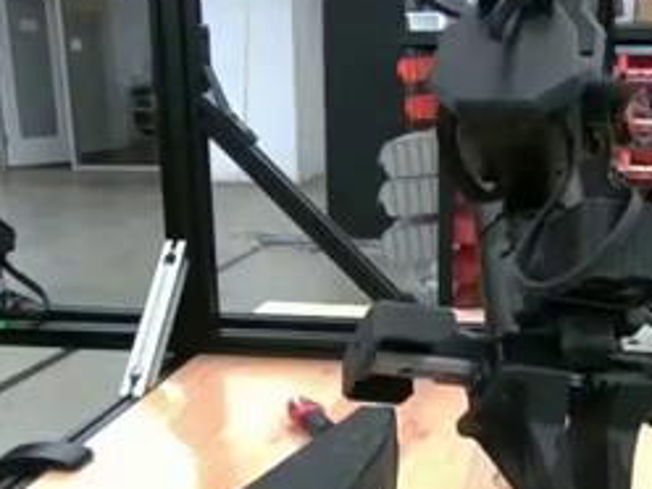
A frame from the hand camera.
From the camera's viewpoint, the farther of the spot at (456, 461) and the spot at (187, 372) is the spot at (187, 372).
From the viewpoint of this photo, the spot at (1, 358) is 3.62 m away.
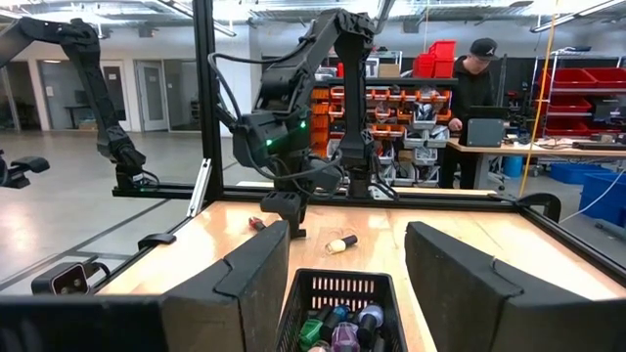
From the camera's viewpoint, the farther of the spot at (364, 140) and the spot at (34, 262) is the spot at (34, 262).
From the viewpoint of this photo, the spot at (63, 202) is 3.40 m away.
